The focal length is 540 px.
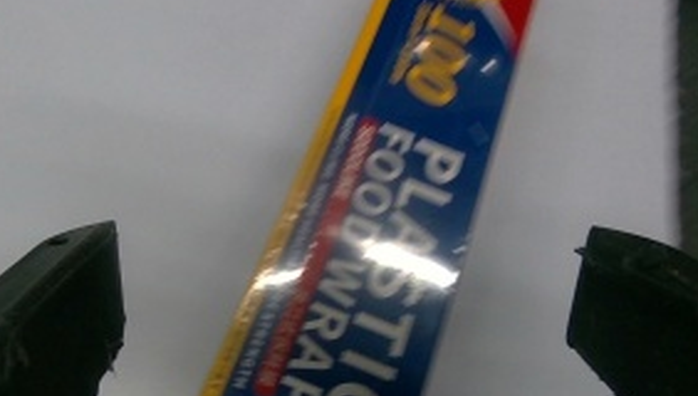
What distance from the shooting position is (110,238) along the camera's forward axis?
8.1 cm

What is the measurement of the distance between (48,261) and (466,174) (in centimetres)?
12.6

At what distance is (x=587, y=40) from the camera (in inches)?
10.89

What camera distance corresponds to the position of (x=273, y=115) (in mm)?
229

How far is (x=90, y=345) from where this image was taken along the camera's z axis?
0.075 meters

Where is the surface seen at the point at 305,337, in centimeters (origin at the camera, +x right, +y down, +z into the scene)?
(-1.1, 3.6, 13.8)

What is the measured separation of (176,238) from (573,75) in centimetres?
19.5

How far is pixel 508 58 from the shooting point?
0.634 ft

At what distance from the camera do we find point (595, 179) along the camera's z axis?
24.2 centimetres

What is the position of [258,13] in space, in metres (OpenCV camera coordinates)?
(-0.042, -0.085, 0.251)

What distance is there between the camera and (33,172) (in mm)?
199

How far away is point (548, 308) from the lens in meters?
0.212

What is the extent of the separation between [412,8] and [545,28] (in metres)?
0.110

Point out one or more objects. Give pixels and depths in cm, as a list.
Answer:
- box (374,263): 15.1 cm

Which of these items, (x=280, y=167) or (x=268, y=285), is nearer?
(x=268, y=285)

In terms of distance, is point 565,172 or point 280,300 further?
point 565,172

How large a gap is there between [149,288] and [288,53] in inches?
4.78

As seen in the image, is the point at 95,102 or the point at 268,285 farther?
the point at 95,102
